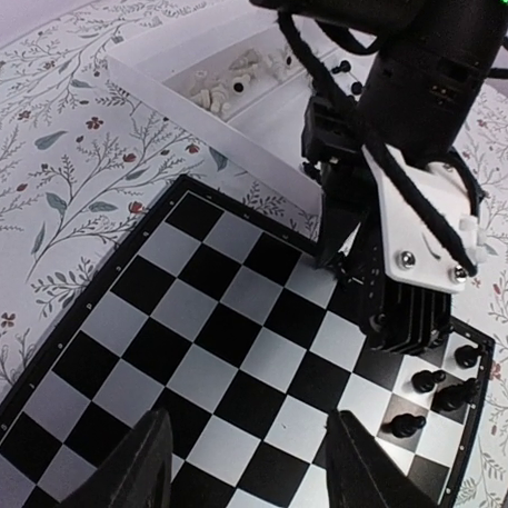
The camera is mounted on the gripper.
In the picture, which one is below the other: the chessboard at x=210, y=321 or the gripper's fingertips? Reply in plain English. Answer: The gripper's fingertips appear below the chessboard at x=210, y=321 in the picture.
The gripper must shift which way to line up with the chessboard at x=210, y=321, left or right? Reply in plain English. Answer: Pretty sure it's left.
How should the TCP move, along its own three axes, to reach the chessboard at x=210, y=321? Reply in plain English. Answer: It's 24 mm left, 59 mm down and 121 mm forward.
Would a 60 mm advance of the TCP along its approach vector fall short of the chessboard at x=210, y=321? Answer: yes
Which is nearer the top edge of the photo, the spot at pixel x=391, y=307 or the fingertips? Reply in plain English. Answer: The spot at pixel x=391, y=307 is nearer the top of the photo than the fingertips.
